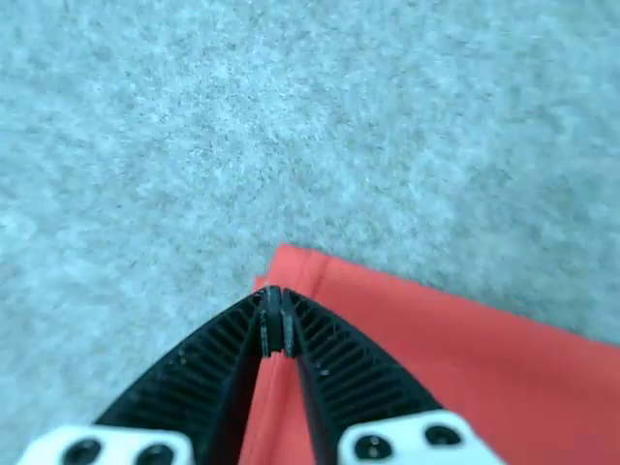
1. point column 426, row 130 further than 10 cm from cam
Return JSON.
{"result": true}
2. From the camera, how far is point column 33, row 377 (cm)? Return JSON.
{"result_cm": 16.2}
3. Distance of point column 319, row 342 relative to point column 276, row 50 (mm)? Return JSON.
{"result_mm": 126}
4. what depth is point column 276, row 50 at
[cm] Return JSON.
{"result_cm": 18.0}
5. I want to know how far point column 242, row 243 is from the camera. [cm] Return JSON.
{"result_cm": 17.0}
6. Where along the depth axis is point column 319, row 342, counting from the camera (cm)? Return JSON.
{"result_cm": 10.4}
